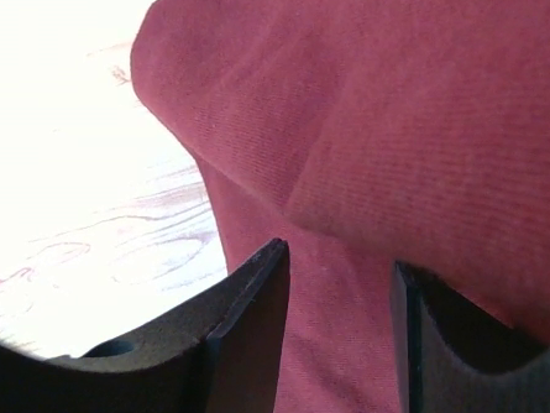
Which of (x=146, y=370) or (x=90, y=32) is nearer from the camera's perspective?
(x=146, y=370)

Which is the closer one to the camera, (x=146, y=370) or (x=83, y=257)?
(x=146, y=370)

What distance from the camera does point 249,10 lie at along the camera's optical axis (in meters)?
0.159

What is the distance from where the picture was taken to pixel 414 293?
3.94 inches

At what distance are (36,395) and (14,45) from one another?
0.243m

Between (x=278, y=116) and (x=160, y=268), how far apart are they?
15.0 cm

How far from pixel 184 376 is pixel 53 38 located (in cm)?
22.0

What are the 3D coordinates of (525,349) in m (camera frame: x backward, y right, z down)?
(-0.069, 0.034, 0.020)

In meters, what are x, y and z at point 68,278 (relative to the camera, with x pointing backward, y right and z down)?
(-0.257, -0.091, 0.032)

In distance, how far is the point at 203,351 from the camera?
7.7 cm

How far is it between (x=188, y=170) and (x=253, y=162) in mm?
128

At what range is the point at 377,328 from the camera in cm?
16.8

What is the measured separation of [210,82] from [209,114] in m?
0.014

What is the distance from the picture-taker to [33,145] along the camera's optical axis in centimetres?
25.4

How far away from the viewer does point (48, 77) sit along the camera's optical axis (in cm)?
24.8

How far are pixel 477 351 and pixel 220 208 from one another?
15.5cm

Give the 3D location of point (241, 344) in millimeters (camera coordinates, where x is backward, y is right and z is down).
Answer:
(-91, -5, 23)

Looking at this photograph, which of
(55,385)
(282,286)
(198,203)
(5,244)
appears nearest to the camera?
(55,385)

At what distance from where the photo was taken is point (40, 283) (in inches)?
10.25

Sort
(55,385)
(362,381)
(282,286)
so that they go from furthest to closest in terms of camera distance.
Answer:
(362,381) → (282,286) → (55,385)

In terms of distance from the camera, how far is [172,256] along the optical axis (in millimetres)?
246

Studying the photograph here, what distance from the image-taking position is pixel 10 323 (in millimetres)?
266
